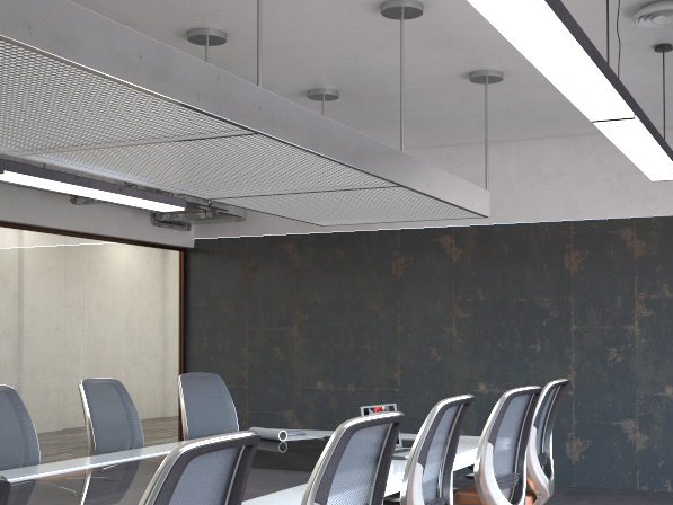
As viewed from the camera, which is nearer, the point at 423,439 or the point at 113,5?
the point at 423,439

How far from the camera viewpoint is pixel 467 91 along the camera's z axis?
790 cm

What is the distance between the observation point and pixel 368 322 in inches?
408

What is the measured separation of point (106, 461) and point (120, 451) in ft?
1.62

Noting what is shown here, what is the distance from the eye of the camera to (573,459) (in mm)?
9321

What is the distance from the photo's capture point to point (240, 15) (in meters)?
6.12

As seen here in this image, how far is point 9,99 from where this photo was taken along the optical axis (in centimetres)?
388

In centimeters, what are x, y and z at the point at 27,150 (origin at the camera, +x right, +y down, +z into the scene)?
(-147, -48, 490)

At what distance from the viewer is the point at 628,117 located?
4.71 m

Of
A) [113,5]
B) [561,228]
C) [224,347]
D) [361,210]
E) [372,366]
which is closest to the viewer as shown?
[113,5]

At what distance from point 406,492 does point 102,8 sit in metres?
3.50

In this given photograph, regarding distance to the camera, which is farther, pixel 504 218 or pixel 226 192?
pixel 504 218

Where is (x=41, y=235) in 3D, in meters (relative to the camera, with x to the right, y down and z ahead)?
(-2.71, -0.15, 9.39)

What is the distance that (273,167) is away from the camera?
17.5 feet

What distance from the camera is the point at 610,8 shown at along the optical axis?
19.4 ft

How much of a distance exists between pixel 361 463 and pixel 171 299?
7971mm

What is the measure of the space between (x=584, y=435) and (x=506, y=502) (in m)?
4.56

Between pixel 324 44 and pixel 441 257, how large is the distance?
12.6 feet

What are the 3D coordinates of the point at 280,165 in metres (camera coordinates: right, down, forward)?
(-0.29, -0.45, 5.26)

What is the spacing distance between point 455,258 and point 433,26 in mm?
4043

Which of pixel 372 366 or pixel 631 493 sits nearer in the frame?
pixel 631 493

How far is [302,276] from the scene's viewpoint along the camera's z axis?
10749 millimetres

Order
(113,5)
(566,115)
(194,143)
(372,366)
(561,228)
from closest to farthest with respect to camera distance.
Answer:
(194,143) < (113,5) < (566,115) < (561,228) < (372,366)
